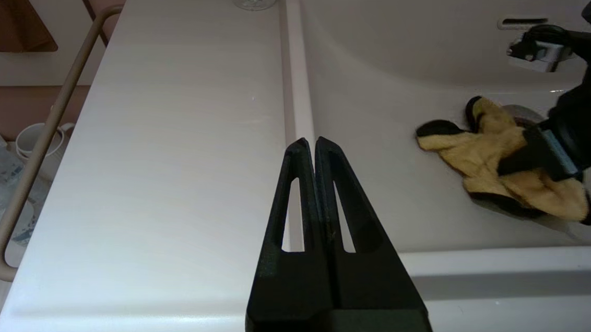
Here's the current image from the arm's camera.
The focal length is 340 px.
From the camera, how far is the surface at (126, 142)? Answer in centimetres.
30.9 centimetres
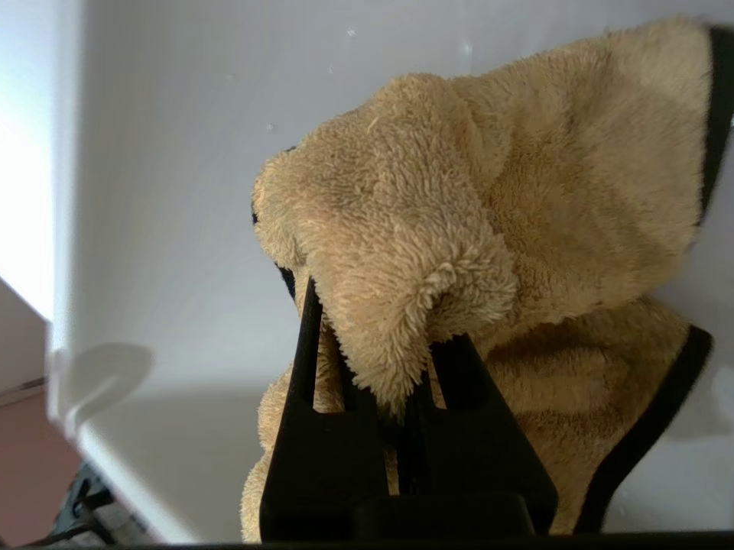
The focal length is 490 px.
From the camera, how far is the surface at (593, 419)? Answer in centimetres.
14.7 centimetres
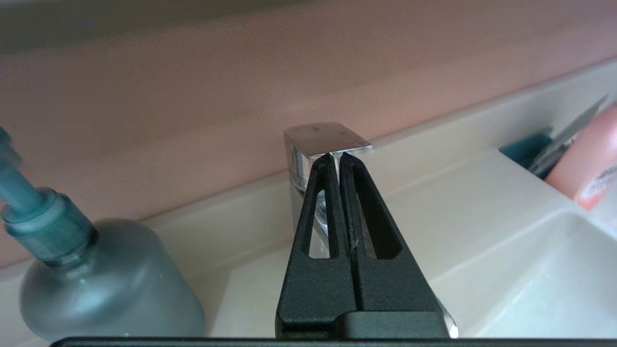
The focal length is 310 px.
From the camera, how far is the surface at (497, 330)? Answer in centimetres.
35.3 centimetres
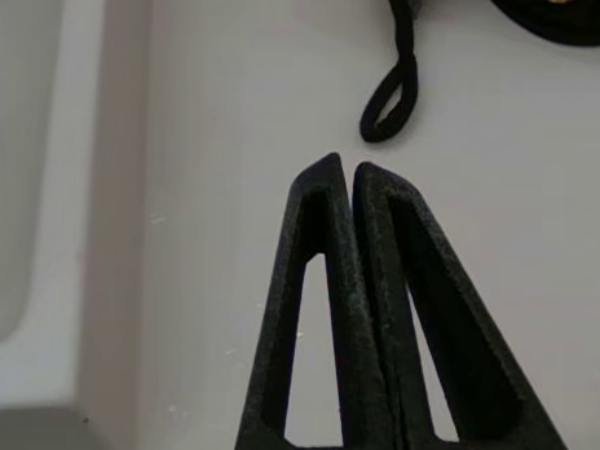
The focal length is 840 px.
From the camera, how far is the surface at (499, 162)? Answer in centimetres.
31.4 centimetres
